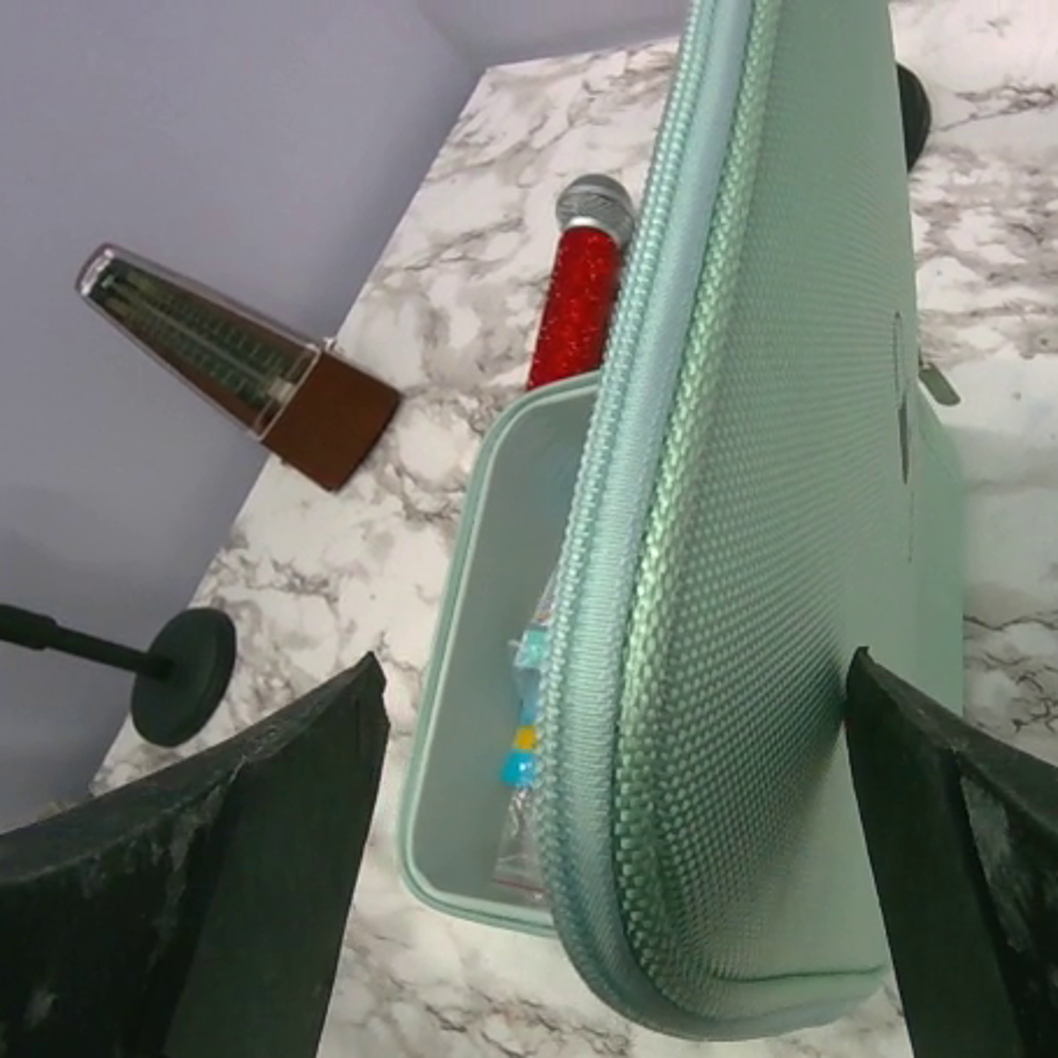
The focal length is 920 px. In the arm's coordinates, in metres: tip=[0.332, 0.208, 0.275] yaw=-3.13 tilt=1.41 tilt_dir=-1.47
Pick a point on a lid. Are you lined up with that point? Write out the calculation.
Lid: pixel (784, 466)
Where the gripper would land, going straight down: (997, 899)
Offset right in the picture ~ 0.037 m, after correcting for the viewing angle (in raw pixels, the point is left of the landing spot)
Offset up in the picture ~ 0.023 m
Picture right, in the arm's axes = (cos(yaw), sin(yaw)) = (cos(-3.13), sin(-3.13)) = (-1.000, -0.012)
Picture up, in the arm's axes = (-sin(yaw), cos(yaw)) = (0.012, -1.000)
Move = offset right * picture right + offset up * picture up = 0.037 * (-1.000, -0.012) + 0.023 * (0.012, -1.000) = (-0.037, -0.023) m
Target = tip + move = (0.332, 0.208) + (-0.037, -0.023) = (0.295, 0.185) m
Distance to move = sqrt((-0.037)**2 + (-0.023)**2) = 0.044 m
Lined up (within 0.02 m)? 0.044 >= 0.02, so no
